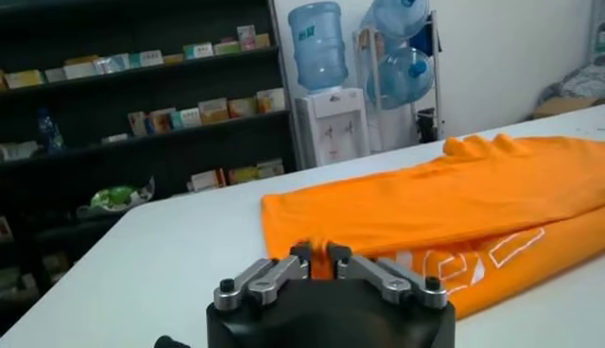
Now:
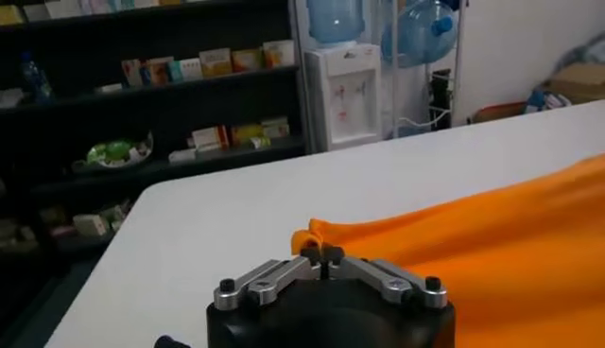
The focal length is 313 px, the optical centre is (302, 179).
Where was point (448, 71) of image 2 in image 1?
[432, 109]
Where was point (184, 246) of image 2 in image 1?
[156, 249]
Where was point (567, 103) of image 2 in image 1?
hidden
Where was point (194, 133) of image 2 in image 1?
[193, 177]
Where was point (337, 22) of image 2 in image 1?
[322, 70]
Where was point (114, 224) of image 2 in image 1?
hidden
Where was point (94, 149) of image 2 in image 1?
[97, 195]
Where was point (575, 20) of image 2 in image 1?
[545, 60]
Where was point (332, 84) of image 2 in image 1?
[320, 125]
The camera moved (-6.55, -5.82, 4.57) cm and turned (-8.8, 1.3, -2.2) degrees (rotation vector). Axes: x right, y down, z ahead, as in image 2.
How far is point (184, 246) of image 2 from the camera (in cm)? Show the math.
Same point in image 1: (156, 249)
Lens distortion: small
Without the rotation = (156, 249) rotated by (8.8, -1.3, 2.2) degrees = (149, 195)
Disparity in y = 195 − 246 = -51 px
Pixels from centre = 195 − 179 = 16 px
Depth = (focal length × move down − pixels from centre × move ahead) ÷ disparity = (313 × (-5.82) − 16 × 4.57) ÷ (-51) = (-1821.66 − 73.12) ÷ (-51) = -1894.78 ÷ (-51) = 37.2 cm
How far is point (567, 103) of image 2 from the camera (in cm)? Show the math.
Same point in image 1: hidden, so can't triangulate
Depth ≈ 177.1 cm
